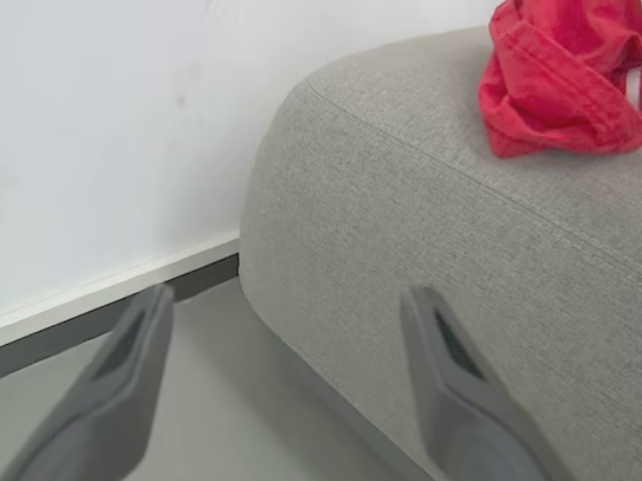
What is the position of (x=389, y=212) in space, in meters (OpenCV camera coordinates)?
(0.047, -0.019, 0.395)

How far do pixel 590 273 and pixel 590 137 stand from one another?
8.1cm

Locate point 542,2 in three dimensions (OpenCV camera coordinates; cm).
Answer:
(14.1, -15.1, 37.8)

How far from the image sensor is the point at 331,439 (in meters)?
0.560

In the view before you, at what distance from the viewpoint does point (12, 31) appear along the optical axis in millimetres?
415

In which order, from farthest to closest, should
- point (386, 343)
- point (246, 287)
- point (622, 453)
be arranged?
point (246, 287) → point (386, 343) → point (622, 453)

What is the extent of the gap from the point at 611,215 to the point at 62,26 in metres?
0.411

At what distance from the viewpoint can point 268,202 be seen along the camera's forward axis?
1.553 ft

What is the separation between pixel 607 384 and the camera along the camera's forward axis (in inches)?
12.41

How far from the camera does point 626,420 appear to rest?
0.309 meters

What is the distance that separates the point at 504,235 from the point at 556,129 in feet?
0.233

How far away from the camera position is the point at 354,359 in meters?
0.444

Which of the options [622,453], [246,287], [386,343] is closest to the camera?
[622,453]

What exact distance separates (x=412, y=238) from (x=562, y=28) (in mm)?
157

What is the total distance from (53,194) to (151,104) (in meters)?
0.122

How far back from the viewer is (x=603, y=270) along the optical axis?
1.060 ft

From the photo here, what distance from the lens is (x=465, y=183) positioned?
0.372 meters

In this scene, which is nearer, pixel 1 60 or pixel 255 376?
pixel 1 60

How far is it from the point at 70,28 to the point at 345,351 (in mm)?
334

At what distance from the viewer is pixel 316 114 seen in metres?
0.442

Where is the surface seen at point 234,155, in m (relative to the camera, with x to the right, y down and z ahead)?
(-0.094, -0.095, 0.636)

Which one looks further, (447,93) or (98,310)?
(98,310)

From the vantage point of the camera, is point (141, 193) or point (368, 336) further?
point (141, 193)
